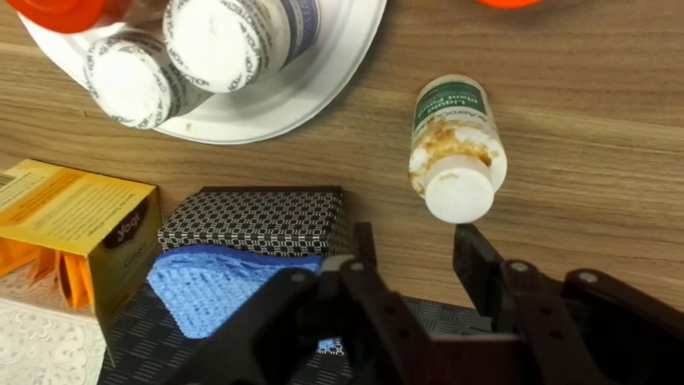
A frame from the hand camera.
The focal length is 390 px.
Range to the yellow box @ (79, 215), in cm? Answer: Roughly 27 centimeters from the viewpoint.
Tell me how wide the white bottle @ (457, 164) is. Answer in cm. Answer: Approximately 4 centimeters.
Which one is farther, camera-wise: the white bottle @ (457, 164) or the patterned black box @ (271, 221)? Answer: The patterned black box sits farther back.
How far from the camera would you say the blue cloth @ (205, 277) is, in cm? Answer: Approximately 23 centimeters.
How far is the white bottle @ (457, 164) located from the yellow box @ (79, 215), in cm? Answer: Just about 25 centimeters.
